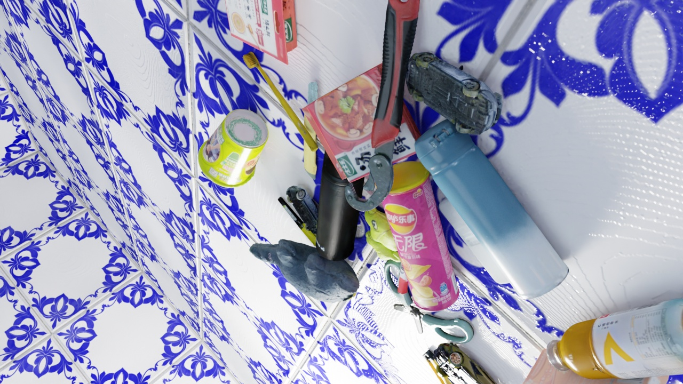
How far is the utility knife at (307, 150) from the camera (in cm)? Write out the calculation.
Edges: (311, 82), (309, 175)
Physical span parallel to the image plane ~ 14.7 cm
Apparent span = sqrt((311 - 309)**2 + (175 - 82)**2) = 93 px
Focal length ~ 490 px
Distance from the camera = focal length * physical span / apparent span = 490 * 14.7 / 93 = 77.5 cm
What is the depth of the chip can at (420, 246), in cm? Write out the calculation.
Edges: (399, 162), (437, 310)
Physical span parallel to the image plane ~ 21.0 cm
Apparent span = sqrt((437 - 399)**2 + (310 - 162)**2) = 153 px
Distance from the camera = focal length * physical span / apparent span = 490 * 21.0 / 153 = 67.3 cm
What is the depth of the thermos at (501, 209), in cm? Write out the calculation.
Edges: (430, 127), (551, 290)
Physical span parallel to the image plane ~ 23.1 cm
Apparent span = sqrt((551 - 430)**2 + (290 - 127)**2) = 203 px
Distance from the camera = focal length * physical span / apparent span = 490 * 23.1 / 203 = 55.8 cm
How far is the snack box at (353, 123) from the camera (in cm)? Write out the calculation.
Edges: (351, 79), (397, 162)
Physical span parallel to the image plane ~ 11.8 cm
Apparent span = sqrt((397 - 351)**2 + (162 - 79)**2) = 95 px
Distance from the camera = focal length * physical span / apparent span = 490 * 11.8 / 95 = 60.9 cm
